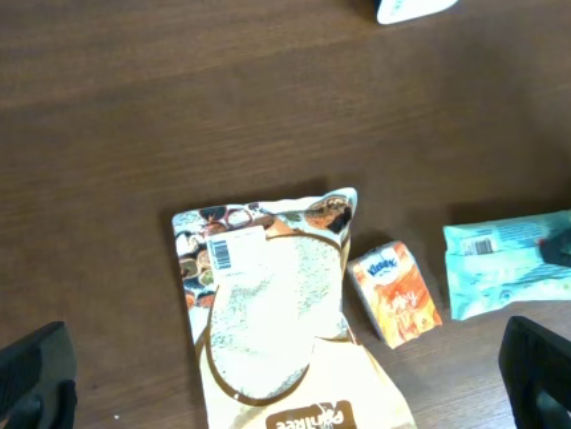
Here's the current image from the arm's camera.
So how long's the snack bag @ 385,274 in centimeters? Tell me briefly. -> Lengthwise, the snack bag @ 385,274 comes in at around 7.6 cm.
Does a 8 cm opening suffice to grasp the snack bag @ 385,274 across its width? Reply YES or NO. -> YES.
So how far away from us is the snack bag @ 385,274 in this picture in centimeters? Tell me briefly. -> Measured from the camera, the snack bag @ 385,274 is 34.9 cm away.
